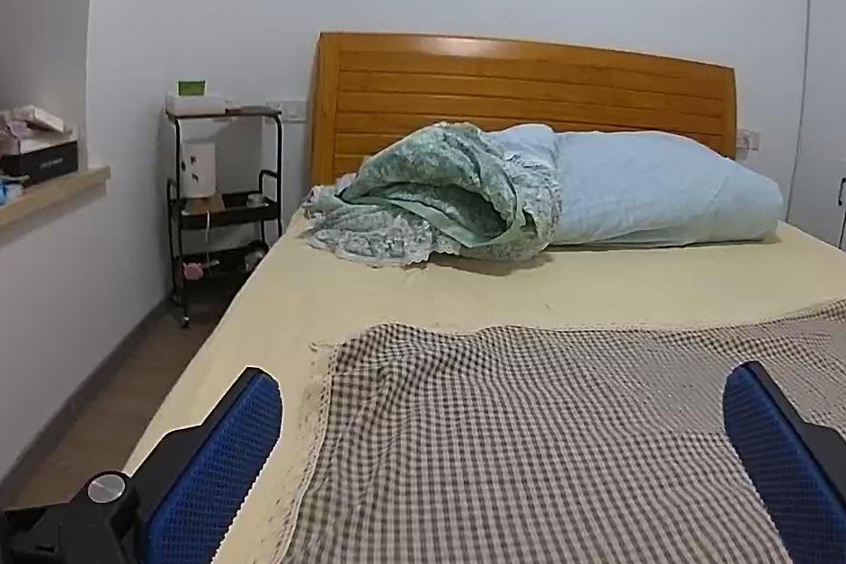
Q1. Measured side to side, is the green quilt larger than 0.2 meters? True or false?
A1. true

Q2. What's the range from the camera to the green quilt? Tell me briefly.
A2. Close to 1.27 meters.

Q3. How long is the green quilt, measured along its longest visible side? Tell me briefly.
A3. Around 0.65 meters long.

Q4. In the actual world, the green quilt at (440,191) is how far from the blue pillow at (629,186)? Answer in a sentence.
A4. The distance is about 0.57 meters.

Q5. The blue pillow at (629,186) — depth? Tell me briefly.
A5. Around 1.53 meters.

